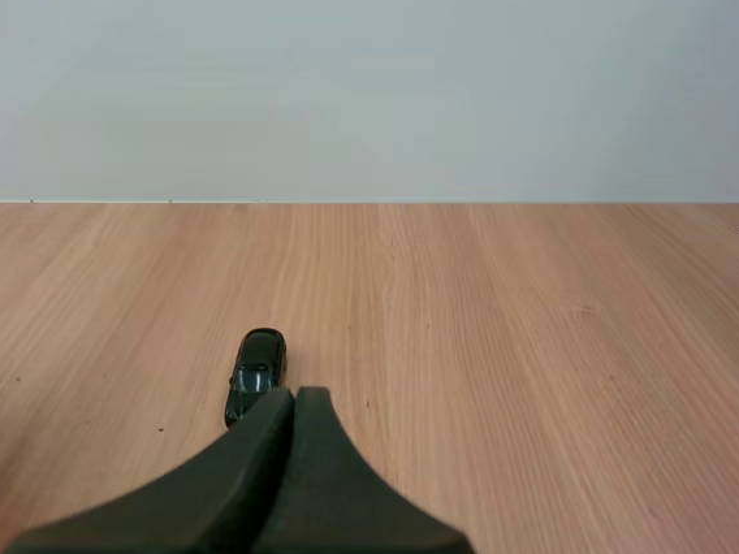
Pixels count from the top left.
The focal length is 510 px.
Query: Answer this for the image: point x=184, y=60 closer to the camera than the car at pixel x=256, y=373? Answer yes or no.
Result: No
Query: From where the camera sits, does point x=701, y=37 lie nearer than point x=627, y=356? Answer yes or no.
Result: No
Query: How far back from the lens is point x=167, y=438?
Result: 26.3 centimeters
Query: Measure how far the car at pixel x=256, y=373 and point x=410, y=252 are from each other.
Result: 18.5 centimeters
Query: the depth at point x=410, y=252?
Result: 41.6 centimeters
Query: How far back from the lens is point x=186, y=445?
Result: 26.0 centimeters
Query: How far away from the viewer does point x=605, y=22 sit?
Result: 40.5 centimeters
